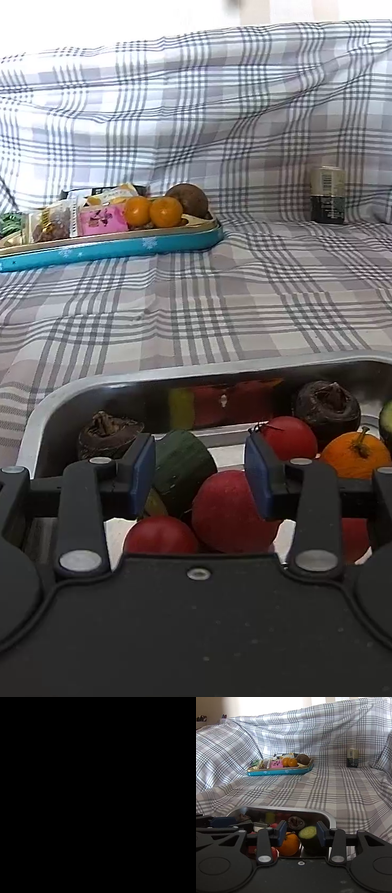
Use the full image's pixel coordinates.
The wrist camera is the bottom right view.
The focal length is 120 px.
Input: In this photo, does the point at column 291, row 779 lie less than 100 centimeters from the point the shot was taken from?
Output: Yep.
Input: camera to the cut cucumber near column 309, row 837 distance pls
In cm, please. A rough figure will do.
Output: About 19 centimeters.
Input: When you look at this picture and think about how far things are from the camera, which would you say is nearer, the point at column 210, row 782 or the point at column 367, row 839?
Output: The point at column 367, row 839.
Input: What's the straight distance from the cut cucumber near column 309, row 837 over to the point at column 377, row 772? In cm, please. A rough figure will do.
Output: About 46 centimeters.
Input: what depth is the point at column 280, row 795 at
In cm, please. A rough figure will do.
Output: About 37 centimeters.
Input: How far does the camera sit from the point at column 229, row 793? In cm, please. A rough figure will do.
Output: About 41 centimeters.
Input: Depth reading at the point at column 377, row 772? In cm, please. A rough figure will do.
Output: About 45 centimeters.
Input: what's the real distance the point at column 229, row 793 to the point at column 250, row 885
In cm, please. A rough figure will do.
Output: About 44 centimeters.
